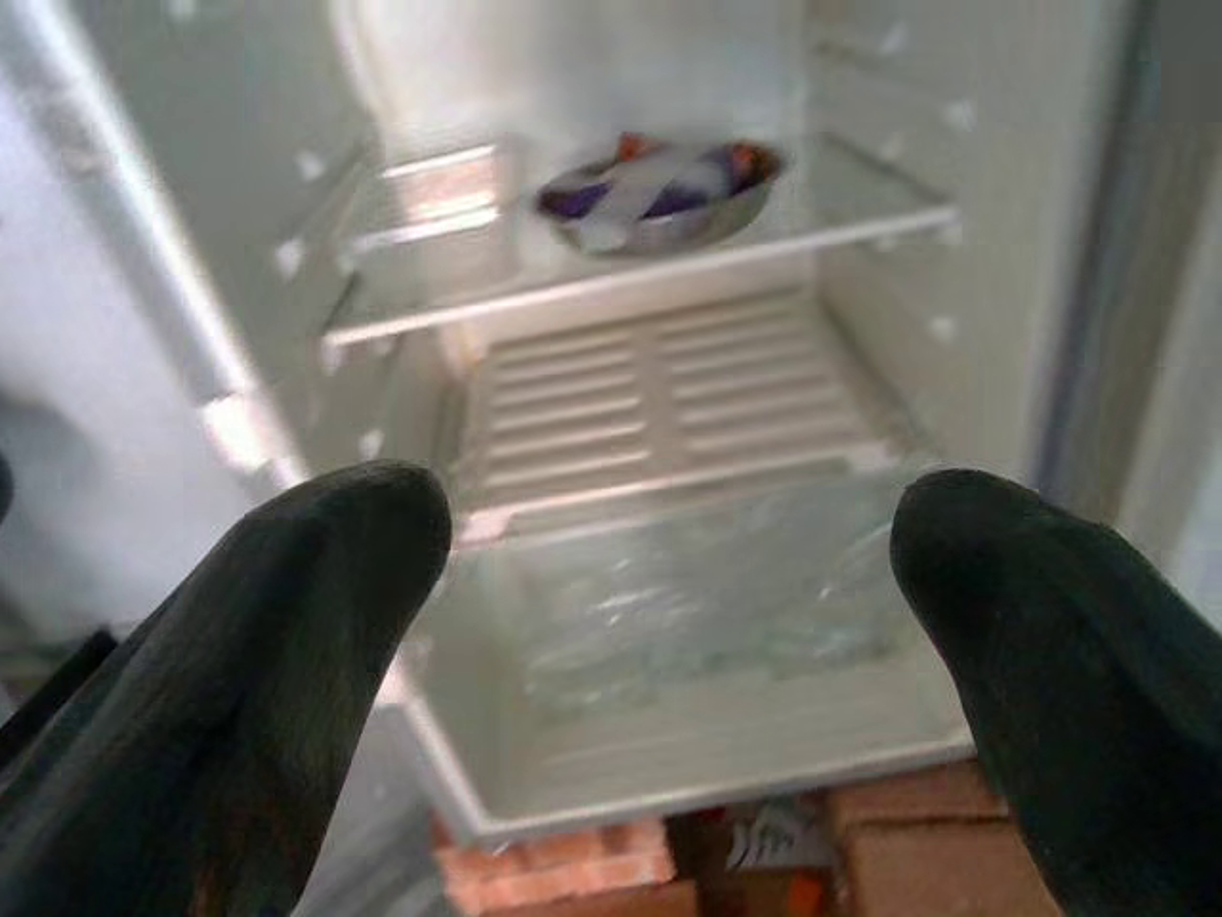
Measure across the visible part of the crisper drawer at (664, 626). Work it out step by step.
Actual size ~ 40.6 cm
Endpoints: (610, 325), (697, 805)
Size in the image = sqrt((697 - 610)**2 + (805 - 325)**2) = 488 px
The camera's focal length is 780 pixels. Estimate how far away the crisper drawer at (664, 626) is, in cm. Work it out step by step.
Depth = focal length * actual size / size in the image = 780 * 40.6 / 488 = 64.9 cm
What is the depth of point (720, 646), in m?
0.649
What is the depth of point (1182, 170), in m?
0.295
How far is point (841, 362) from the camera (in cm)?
59.7
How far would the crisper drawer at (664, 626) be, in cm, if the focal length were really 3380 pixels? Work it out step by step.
Depth = focal length * actual size / size in the image = 3380 * 40.6 / 488 = 281.2 cm
